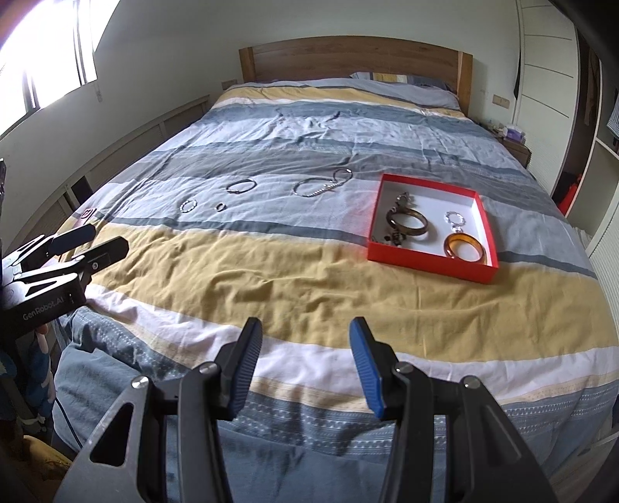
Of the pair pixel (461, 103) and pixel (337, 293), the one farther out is pixel (461, 103).
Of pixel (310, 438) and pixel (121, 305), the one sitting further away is pixel (121, 305).
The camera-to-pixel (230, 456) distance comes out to 0.171 metres.
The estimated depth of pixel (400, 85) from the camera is 1.176 metres.
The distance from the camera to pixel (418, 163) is 0.546 metres.
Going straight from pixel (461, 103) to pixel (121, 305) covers 2.165 metres.
